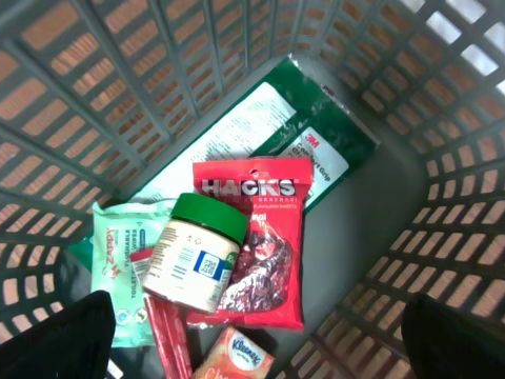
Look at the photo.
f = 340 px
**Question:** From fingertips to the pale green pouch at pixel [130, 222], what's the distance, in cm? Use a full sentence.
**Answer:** Distance from the claw tips to the pale green pouch is estimated at 24.5 cm.

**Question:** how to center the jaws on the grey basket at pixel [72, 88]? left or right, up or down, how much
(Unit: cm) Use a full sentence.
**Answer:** Lining up the fingers on the grey basket means moving them 10.5 cm left and 3.8 cm up.

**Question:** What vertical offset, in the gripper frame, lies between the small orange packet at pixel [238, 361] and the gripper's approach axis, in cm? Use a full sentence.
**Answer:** Seen from the wrist camera, the small orange packet at pixel [238, 361] sits off the gripper axis vertically, at 19.6 cm down.

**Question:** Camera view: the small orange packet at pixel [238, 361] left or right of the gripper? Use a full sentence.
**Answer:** To bring the tool in line with the small orange packet at pixel [238, 361], nudge it left.

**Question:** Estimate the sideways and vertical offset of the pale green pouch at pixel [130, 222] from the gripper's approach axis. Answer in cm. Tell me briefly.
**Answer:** You'd move 11.5 cm left and 9.2 cm down.

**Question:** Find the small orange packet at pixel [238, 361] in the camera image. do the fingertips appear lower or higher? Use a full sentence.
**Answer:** In the camera image, the fingertips appear higher than the small orange packet at pixel [238, 361].

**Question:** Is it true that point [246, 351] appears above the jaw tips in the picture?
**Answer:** No.

